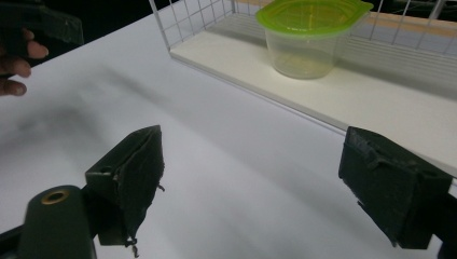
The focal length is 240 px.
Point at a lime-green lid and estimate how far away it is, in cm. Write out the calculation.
Pixel: (309, 18)
Edge pixels: (257, 18), (360, 18)
Apparent size = 360 - 257 = 103 px
Actual size ≈ 9.9 cm
Depth = focal length × actual size / apparent size = 240 × 9.9 / 103 = 23.1 cm
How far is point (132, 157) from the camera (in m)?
0.069
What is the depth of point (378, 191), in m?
0.073
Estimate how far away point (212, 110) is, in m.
0.273
